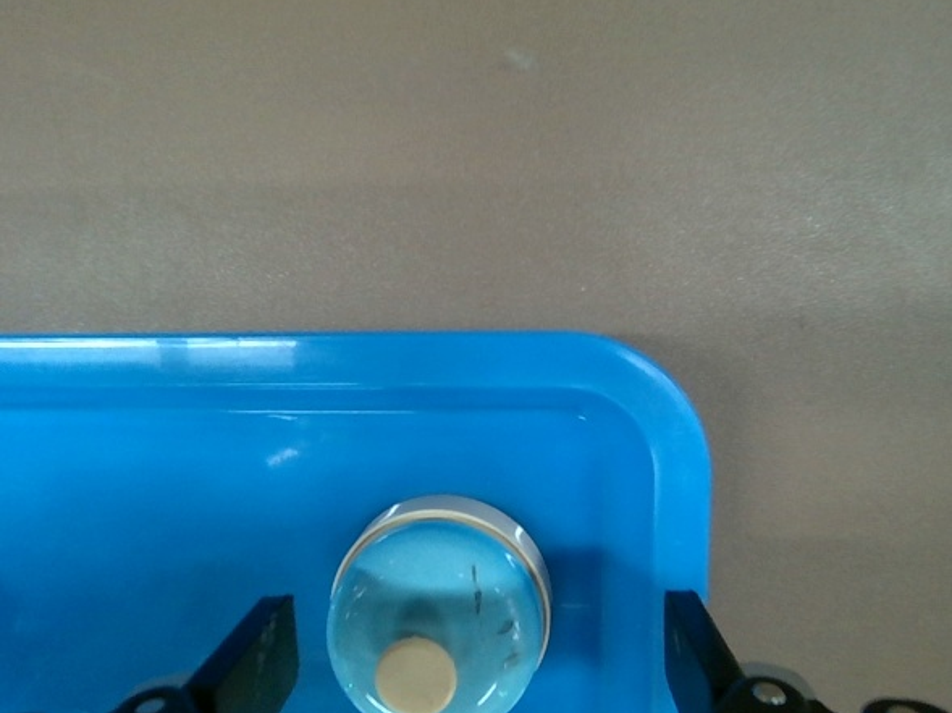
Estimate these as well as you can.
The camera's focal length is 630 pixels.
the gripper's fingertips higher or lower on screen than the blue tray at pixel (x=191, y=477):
lower
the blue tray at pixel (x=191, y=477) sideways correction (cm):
9.0 left
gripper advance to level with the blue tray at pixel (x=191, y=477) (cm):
3.1
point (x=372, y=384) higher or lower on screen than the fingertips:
higher
